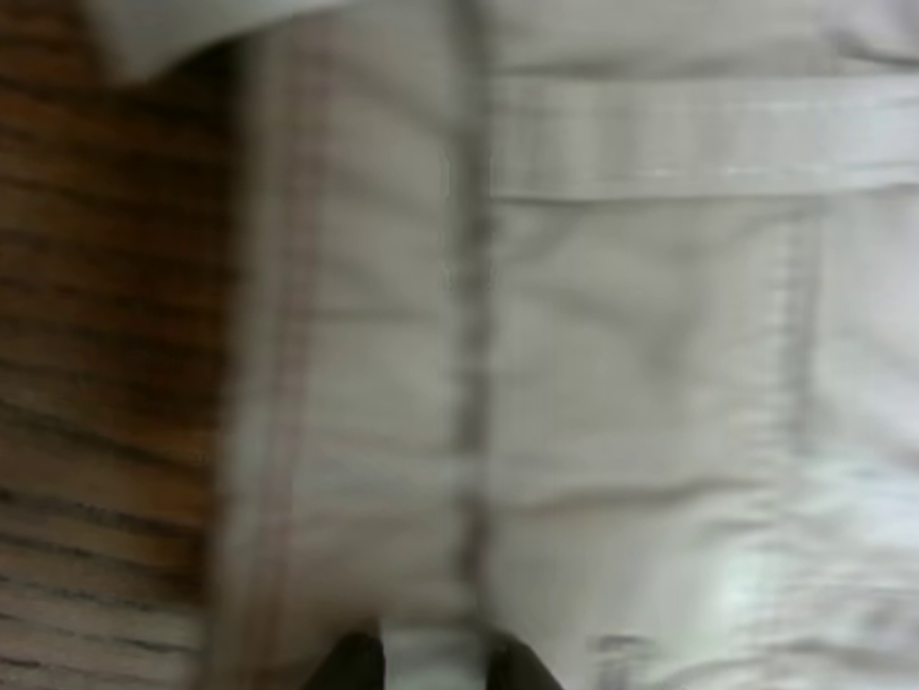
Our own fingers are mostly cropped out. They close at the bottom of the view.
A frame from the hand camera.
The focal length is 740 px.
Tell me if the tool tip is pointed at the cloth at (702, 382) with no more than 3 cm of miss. No
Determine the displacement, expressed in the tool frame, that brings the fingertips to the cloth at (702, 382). 3.4 cm right; 3.4 cm up; 1.5 cm forward
